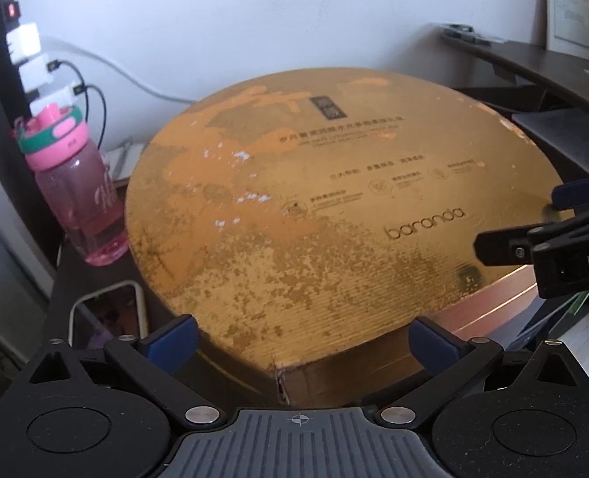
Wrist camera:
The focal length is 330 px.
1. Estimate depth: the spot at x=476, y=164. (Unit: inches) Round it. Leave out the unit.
9
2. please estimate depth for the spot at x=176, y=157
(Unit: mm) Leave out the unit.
247
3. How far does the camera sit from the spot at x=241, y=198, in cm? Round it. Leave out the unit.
21
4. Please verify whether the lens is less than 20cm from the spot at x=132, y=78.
no
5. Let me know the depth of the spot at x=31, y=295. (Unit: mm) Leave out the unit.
379
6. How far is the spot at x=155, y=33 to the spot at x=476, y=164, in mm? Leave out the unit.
475
